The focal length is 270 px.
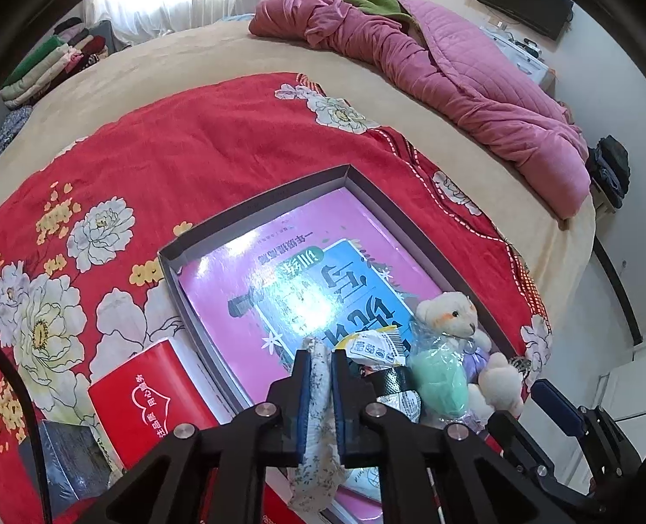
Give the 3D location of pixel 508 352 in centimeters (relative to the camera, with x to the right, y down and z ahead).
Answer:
(18.7, 8.5, 20.8)

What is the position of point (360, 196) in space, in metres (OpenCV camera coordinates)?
(0.042, -0.076, 0.299)

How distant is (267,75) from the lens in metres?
0.451

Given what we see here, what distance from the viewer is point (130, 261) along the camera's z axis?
22.7 cm

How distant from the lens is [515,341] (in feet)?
0.773

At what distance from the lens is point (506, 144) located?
1.368ft

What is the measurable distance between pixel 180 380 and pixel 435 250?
24.3 cm

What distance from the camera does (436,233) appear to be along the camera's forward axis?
0.289m

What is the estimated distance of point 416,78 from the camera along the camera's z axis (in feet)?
1.645

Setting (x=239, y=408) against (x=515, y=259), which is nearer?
(x=239, y=408)

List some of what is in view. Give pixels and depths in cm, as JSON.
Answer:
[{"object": "snack packet", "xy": [376, 348], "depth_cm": 18.4}, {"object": "floral cloth", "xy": [316, 471], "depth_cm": 8.6}, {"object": "shallow box", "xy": [257, 204], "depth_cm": 25.3}]

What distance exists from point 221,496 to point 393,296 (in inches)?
8.99

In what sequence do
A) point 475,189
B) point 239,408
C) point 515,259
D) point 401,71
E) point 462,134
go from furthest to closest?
point 401,71 → point 462,134 → point 475,189 → point 515,259 → point 239,408

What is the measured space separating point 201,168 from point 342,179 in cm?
17.9

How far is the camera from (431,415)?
162mm

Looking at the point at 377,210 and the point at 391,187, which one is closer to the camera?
the point at 377,210

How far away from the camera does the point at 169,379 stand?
11.3 cm

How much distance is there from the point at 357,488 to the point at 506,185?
1.739 feet
